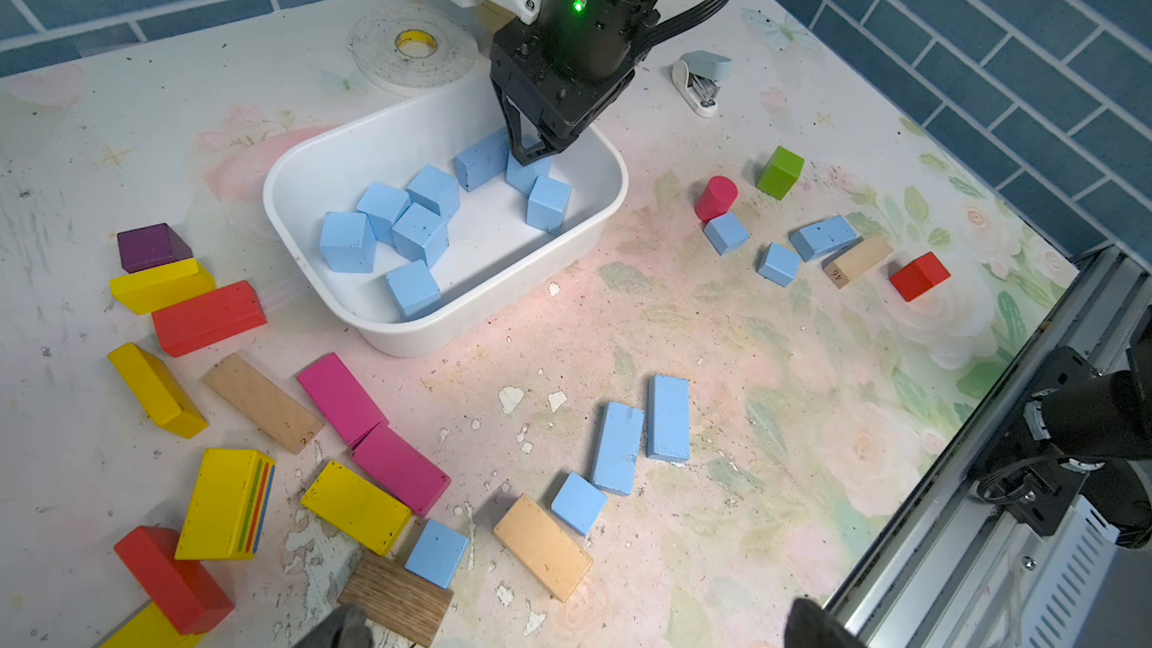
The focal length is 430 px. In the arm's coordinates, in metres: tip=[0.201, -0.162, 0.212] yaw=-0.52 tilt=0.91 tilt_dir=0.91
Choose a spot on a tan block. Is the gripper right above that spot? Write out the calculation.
Tan block: pixel (542, 546)
Where the gripper would land: (519, 584)
Error right in the image ≈ 0.011 m
Error up in the image ≈ 0.019 m
Image right, in the arm's axes = (cos(yaw), sin(yaw)) = (cos(-0.52), sin(-0.52)) = (0.868, -0.497)
Image up, in the arm's axes = (-sin(yaw), cos(yaw)) = (0.497, 0.868)
Move = error right * image right + error up * image up = 0.011 * (0.868, -0.497) + 0.019 * (0.497, 0.868) = (0.019, 0.011) m
New position = tip + move = (0.201, -0.162) + (0.019, 0.011) = (0.220, -0.151) m
Distance to move = sqrt(0.019^2 + 0.011^2) = 0.022 m
Lined up (within 0.02 m)? 0.022 >= 0.02, so no
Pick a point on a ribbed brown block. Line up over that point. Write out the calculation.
Ribbed brown block: pixel (394, 595)
Where the gripper would land: (519, 584)
Error right in the image ≈ -0.073 m
Error up in the image ≈ -0.005 m
Image right, in the arm's axes = (cos(yaw), sin(yaw)) = (cos(-0.52), sin(-0.52)) = (0.868, -0.497)
Image up, in the arm's axes = (-sin(yaw), cos(yaw)) = (0.497, 0.868)
Move = error right * image right + error up * image up = -0.073 * (0.868, -0.497) + (-0.005) * (0.497, 0.868) = (-0.066, 0.032) m
New position = tip + move = (0.201, -0.162) + (-0.066, 0.032) = (0.135, -0.130) m
Distance to move = sqrt((-0.066)^2 + 0.032^2) = 0.073 m
Lined up already (within 0.02 m)? 0.073 >= 0.02, so no
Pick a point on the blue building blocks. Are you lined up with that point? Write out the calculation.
Blue building blocks: pixel (421, 233)
Where the gripper would land: (519, 584)
Error right in the image ≈ -0.088 m
Error up in the image ≈ 0.224 m
Image right, in the arm's axes = (cos(yaw), sin(yaw)) = (cos(-0.52), sin(-0.52)) = (0.868, -0.497)
Image up, in the arm's axes = (-sin(yaw), cos(yaw)) = (0.497, 0.868)
Move = error right * image right + error up * image up = -0.088 * (0.868, -0.497) + 0.224 * (0.497, 0.868) = (0.035, 0.238) m
New position = tip + move = (0.201, -0.162) + (0.035, 0.238) = (0.236, 0.076) m
Distance to move = sqrt(0.035^2 + 0.238^2) = 0.241 m
Lined up (within 0.02 m)? 0.241 >= 0.02, so no
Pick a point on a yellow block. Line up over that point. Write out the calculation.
Yellow block: pixel (356, 507)
Where the gripper would land: (519, 584)
Error right in the image ≈ -0.103 m
Error up in the image ≈ 0.041 m
Image right, in the arm's axes = (cos(yaw), sin(yaw)) = (cos(-0.52), sin(-0.52)) = (0.868, -0.497)
Image up, in the arm's axes = (-sin(yaw), cos(yaw)) = (0.497, 0.868)
Move = error right * image right + error up * image up = -0.103 * (0.868, -0.497) + 0.041 * (0.497, 0.868) = (-0.069, 0.087) m
New position = tip + move = (0.201, -0.162) + (-0.069, 0.087) = (0.132, -0.075) m
Distance to move = sqrt((-0.069)^2 + 0.087^2) = 0.111 m
Lined up already (within 0.02 m)? 0.111 >= 0.02, so no
